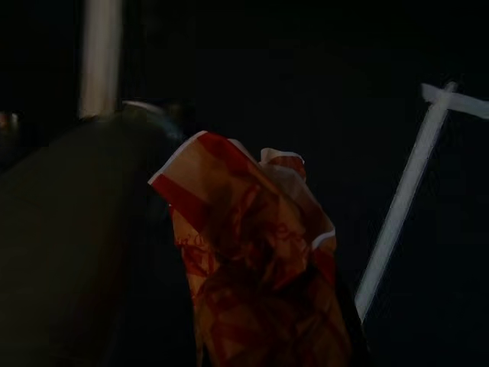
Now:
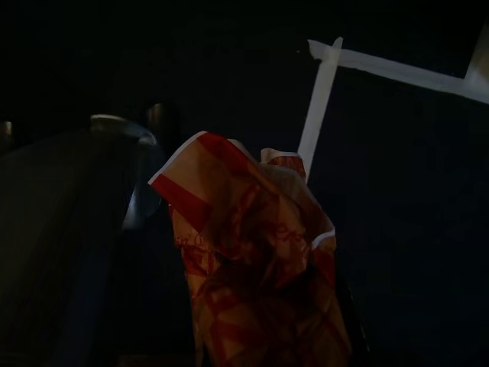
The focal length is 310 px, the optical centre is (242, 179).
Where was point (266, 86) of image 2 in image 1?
[379, 124]
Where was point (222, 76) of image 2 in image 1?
[341, 112]
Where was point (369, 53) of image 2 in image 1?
[475, 99]
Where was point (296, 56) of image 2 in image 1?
[409, 98]
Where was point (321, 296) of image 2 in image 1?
on the gripper
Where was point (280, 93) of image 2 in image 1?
[391, 131]
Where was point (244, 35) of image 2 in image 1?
[364, 75]
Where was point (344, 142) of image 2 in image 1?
[443, 180]
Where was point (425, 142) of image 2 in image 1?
out of view
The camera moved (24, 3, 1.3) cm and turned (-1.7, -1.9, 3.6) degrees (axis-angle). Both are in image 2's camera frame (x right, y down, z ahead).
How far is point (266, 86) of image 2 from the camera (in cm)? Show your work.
In image 1: (379, 124)
Lens distortion: small
Without the rotation = (379, 124) rotated by (1.7, 1.9, -3.6) degrees = (388, 105)
Shift in x = 388 − 266 = 122 px
Pixels from centre = 388 − 242 = 146 px
Depth = (focal length × move right − pixels from centre × move ahead) ÷ shift = (310 × 24 − 146 × 1.3) ÷ 122 = (7440 − 189.8) ÷ 122 = 7250.2 ÷ 122 = 59.4 cm
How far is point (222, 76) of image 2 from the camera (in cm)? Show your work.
In image 1: (341, 112)
Lens distortion: small
Without the rotation = (341, 112) rotated by (1.7, 1.9, -3.6) degrees = (348, 95)
Shift in x = 348 − 222 = 126 px
Pixels from centre = 348 − 242 = 106 px
Depth = (focal length × move right − pixels from centre × move ahead) ÷ shift = (310 × 24 − 106 × 1.3) ÷ 126 = (7440 − 137.8) ÷ 126 = 7302.2 ÷ 126 = 58.0 cm
